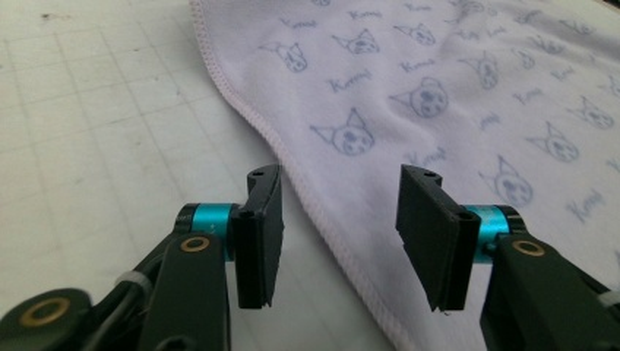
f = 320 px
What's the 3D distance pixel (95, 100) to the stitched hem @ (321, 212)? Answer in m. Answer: 0.114 metres.
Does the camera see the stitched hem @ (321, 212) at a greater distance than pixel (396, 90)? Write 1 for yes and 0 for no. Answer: 0
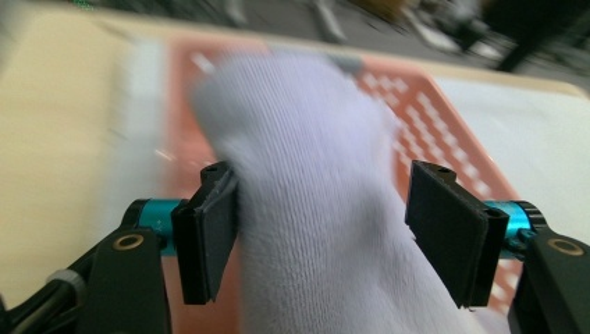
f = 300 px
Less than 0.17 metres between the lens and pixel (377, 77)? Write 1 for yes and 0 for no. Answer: 0
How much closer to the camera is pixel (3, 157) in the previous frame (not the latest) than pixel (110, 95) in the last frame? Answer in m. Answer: 0.172 metres.
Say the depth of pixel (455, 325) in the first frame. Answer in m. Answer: 0.091 metres.
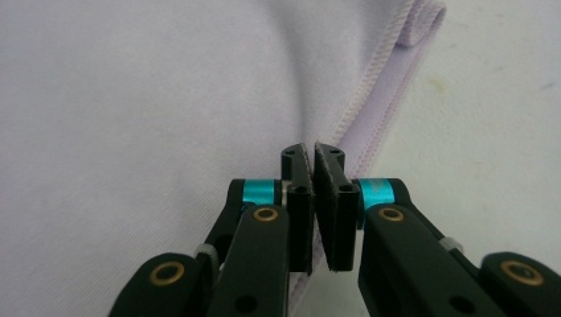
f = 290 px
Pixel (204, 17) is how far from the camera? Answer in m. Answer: 0.182 metres.
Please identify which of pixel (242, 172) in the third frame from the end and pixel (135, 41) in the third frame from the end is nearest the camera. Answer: Pixel (242, 172) in the third frame from the end.
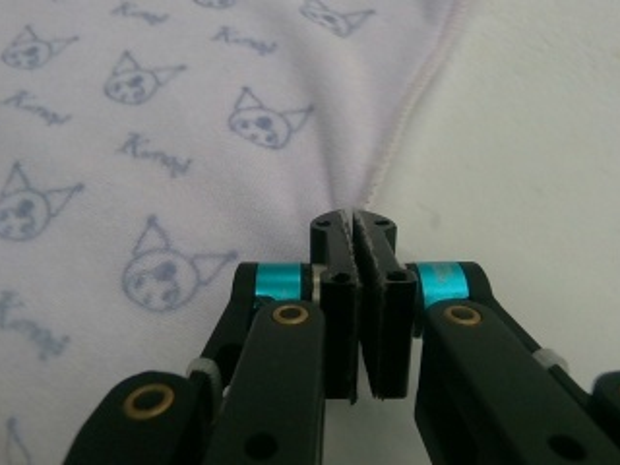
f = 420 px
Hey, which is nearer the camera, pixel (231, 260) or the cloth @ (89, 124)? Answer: Pixel (231, 260).
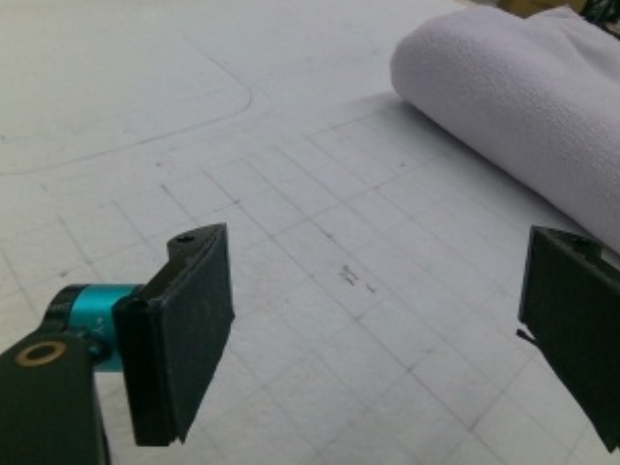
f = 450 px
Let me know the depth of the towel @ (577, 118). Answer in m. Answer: 0.195 metres.
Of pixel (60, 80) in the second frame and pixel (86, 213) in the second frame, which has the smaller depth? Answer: Pixel (86, 213) in the second frame.
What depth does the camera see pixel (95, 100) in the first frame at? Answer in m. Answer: 0.138 metres.
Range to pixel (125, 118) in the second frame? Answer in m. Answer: 0.273 metres.
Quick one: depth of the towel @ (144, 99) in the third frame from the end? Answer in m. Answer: 0.149 metres.
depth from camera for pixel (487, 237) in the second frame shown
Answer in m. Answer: 0.068 metres.
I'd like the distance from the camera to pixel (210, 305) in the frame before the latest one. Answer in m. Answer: 0.098 metres.
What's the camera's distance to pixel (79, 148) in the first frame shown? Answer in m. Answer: 0.122 metres.
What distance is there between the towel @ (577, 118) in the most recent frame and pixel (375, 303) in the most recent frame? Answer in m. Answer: 0.129 metres.
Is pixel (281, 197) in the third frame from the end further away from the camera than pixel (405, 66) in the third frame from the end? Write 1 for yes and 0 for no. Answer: 0
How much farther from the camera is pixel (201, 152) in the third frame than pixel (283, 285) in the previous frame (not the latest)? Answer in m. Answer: 0.049 metres.
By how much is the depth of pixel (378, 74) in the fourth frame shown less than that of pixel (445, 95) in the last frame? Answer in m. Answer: 0.078 metres.
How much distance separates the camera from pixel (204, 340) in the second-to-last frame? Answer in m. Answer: 0.093 metres.
